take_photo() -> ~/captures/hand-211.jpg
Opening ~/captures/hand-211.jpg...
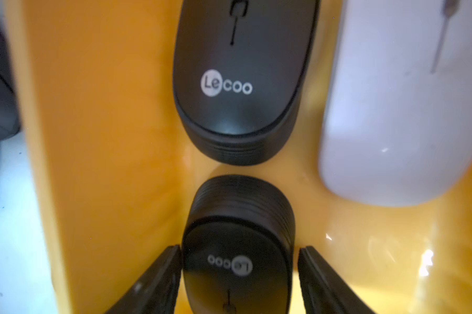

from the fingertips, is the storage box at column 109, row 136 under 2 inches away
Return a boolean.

false

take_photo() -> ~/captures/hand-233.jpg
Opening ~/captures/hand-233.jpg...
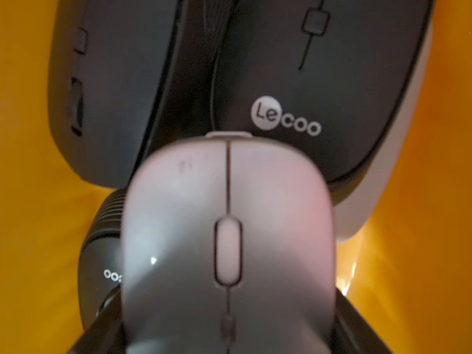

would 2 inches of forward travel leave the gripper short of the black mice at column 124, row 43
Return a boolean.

false

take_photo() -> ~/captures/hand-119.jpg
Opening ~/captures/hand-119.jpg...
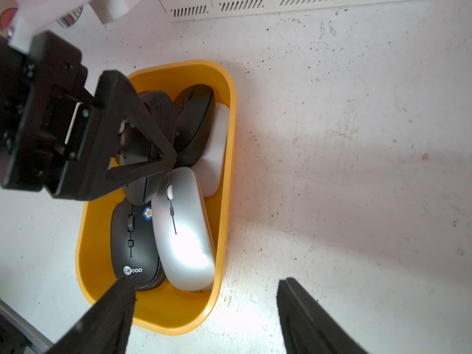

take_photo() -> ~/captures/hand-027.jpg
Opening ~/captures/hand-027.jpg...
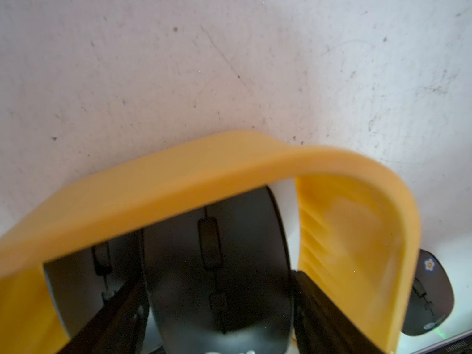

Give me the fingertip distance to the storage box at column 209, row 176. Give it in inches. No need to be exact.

3 inches

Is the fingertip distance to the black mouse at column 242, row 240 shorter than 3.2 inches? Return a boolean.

true

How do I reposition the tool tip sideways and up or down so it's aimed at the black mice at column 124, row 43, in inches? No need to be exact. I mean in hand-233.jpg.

left 1 inch / up 3 inches

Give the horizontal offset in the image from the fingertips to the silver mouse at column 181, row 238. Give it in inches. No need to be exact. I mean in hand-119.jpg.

left 1 inch

